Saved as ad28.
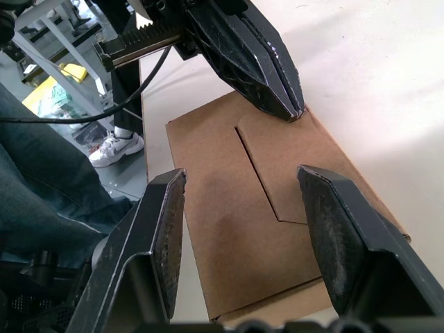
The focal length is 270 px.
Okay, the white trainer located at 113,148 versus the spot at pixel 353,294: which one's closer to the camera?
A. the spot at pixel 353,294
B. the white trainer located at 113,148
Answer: A
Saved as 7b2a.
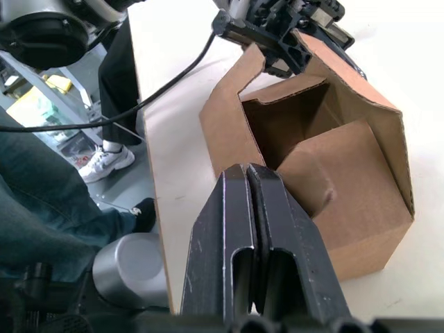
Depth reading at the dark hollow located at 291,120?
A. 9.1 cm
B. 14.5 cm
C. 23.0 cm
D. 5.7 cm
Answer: B
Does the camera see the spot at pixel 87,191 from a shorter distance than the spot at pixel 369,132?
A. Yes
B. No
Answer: B
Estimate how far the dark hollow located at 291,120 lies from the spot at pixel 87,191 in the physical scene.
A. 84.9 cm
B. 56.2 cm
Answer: A
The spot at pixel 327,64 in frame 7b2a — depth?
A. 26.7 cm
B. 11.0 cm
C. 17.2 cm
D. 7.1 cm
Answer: B
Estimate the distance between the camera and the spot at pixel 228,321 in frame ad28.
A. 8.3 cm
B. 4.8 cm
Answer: A
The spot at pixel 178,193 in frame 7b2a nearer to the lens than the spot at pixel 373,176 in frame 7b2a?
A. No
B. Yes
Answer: A
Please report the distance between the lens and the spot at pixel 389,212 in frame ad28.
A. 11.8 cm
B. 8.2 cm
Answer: B
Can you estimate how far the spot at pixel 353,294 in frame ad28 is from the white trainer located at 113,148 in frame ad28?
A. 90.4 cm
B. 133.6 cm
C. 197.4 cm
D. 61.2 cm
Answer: B
